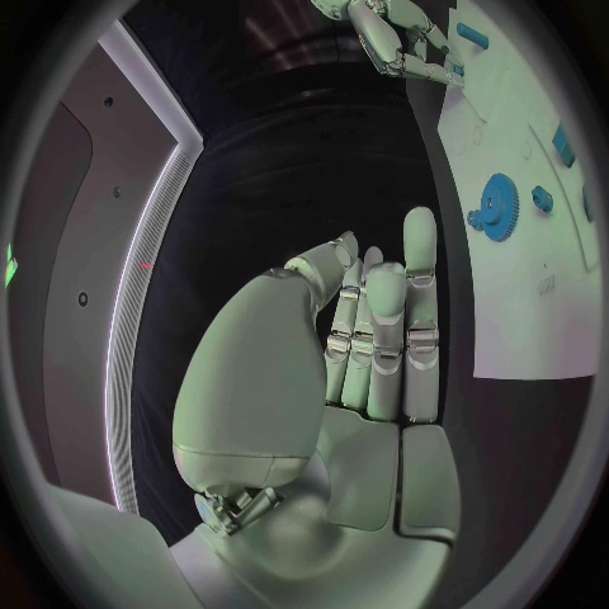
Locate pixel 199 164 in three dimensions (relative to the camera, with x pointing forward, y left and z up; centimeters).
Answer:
(106.3, 86.2, 90.9)

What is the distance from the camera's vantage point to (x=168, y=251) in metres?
0.935

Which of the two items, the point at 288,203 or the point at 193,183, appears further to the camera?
the point at 193,183

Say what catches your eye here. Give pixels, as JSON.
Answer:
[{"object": "gear", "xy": [496, 204]}]

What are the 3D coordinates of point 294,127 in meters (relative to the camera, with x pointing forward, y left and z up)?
(0.826, 0.070, 0.848)

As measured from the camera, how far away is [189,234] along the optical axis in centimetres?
88.8

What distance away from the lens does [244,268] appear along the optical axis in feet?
2.330

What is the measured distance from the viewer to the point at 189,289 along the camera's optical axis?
790 millimetres

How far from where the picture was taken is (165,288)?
86.7 cm

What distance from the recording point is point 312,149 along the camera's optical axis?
0.751 meters

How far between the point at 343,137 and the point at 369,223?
46.0 cm

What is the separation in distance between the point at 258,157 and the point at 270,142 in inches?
4.49

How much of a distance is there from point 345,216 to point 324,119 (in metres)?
0.602

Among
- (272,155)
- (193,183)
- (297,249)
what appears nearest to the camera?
(297,249)

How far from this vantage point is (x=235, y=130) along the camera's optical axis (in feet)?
3.334

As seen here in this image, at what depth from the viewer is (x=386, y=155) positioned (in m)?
0.639

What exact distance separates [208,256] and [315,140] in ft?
2.439
